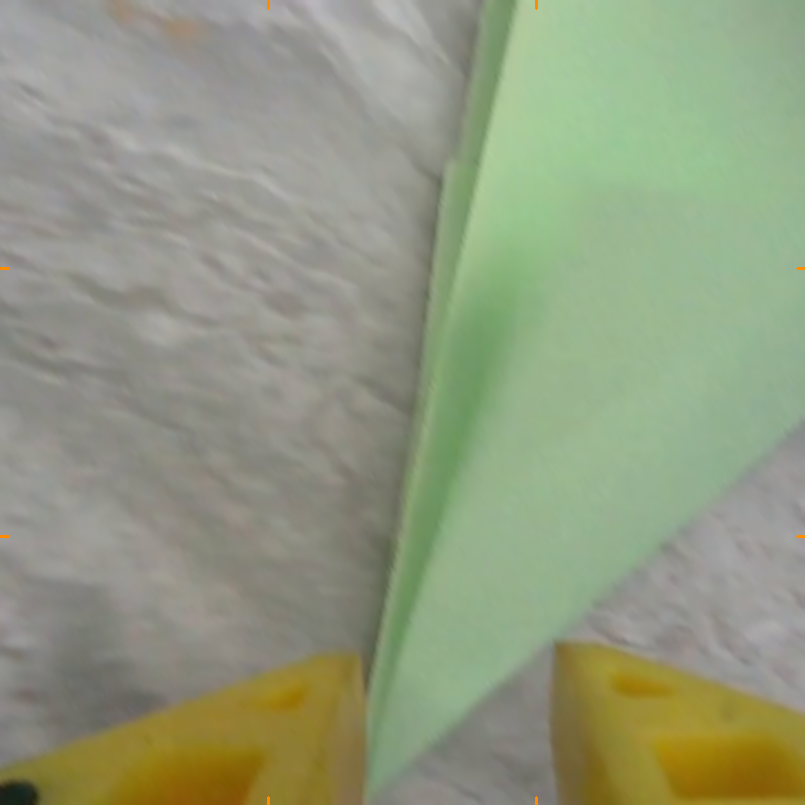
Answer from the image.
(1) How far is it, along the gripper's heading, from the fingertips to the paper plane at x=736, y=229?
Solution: 6 cm
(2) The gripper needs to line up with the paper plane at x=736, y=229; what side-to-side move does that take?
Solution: right by 4 cm
